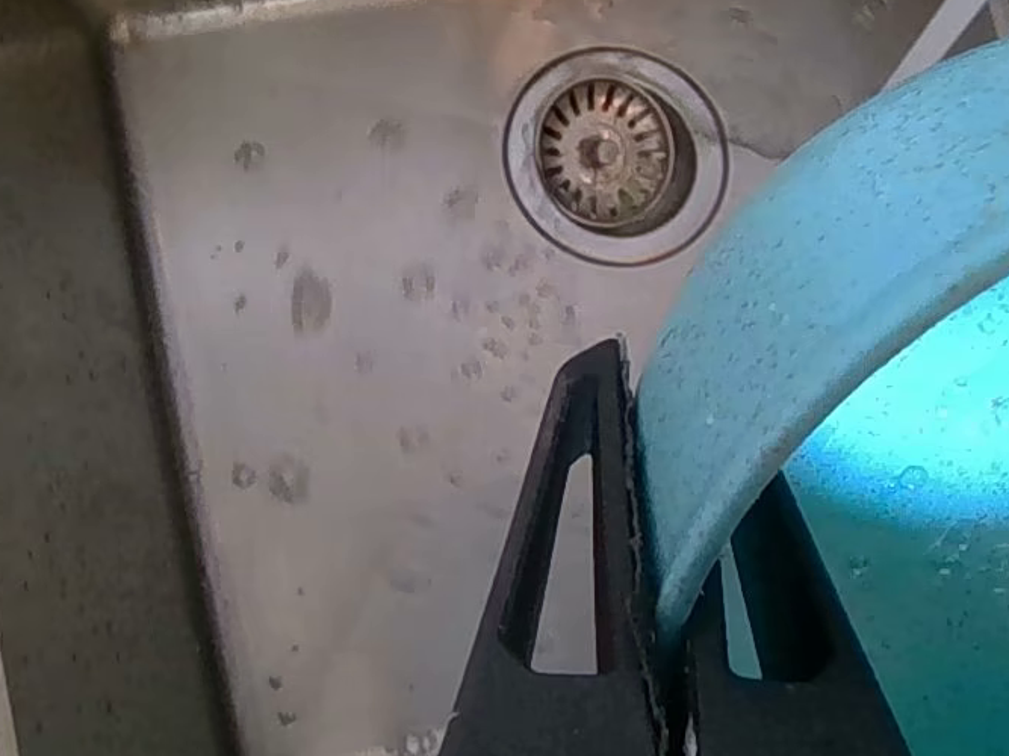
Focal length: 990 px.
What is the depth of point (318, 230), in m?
0.49
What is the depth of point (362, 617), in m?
0.47
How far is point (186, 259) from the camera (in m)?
0.48
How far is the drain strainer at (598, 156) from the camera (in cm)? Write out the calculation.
Physical span ≈ 11.5 cm
Endpoints: (506, 156), (723, 156)
Apparent span = 723 − 506 = 217 px
Distance from the camera = focal length × physical span ÷ apparent span = 990 × 11.5 ÷ 217 = 52.5 cm
